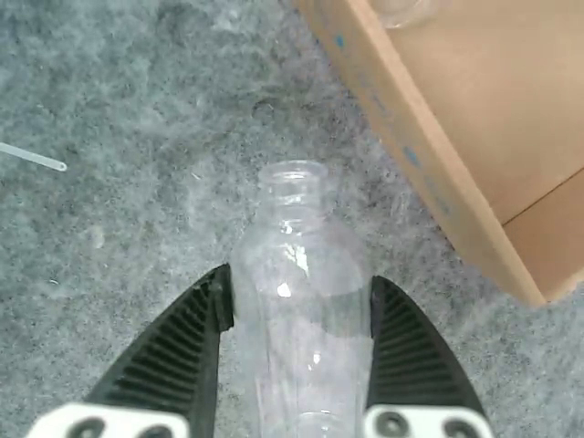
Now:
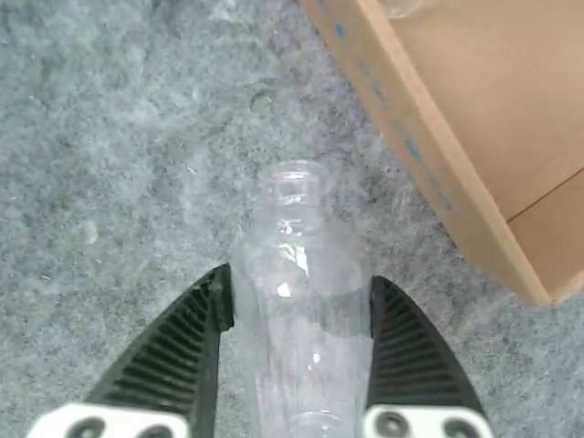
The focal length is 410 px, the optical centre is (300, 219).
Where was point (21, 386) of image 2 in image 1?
[29, 388]
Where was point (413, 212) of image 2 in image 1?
[412, 215]
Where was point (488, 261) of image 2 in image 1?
[485, 263]
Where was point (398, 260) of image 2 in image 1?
[397, 263]
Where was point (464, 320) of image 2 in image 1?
[463, 321]
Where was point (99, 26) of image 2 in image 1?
[106, 37]
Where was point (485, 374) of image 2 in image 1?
[484, 374]
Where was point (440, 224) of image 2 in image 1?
[438, 227]
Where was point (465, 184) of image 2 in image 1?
[461, 190]
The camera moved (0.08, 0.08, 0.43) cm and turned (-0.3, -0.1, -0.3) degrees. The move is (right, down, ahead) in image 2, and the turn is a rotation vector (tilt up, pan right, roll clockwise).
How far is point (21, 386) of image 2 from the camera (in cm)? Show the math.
Same point in image 1: (29, 388)
Lens distortion: small
Corrected for the turn = (29, 388) rotated by (0.3, 0.1, 0.3) degrees = (30, 384)
Shift in x = 30 - 21 = 9 px, too small to triangulate
Depth by eye ≈ 18.0 cm
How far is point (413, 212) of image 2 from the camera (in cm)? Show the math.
Same point in image 1: (412, 215)
Lens distortion: small
Corrected for the turn = (412, 215) rotated by (0.3, 0.1, 0.3) degrees = (413, 213)
Shift in y = 213 - 212 = 1 px, too small to triangulate
Depth by eye ≈ 18.0 cm
